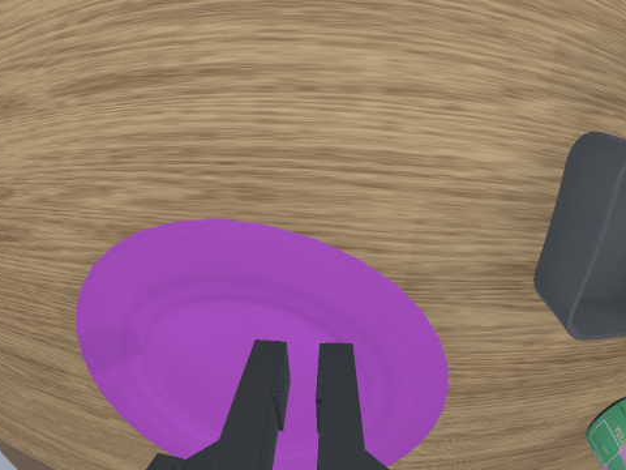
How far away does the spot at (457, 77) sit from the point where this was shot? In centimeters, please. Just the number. 12.3
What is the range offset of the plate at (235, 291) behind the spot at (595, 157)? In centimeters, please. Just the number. 5.4
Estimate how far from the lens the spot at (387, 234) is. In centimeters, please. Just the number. 15.4
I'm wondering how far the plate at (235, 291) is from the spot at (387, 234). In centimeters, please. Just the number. 7.8
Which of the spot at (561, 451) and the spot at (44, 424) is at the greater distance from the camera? spot at (44, 424)
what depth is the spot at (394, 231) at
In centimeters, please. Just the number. 15.3
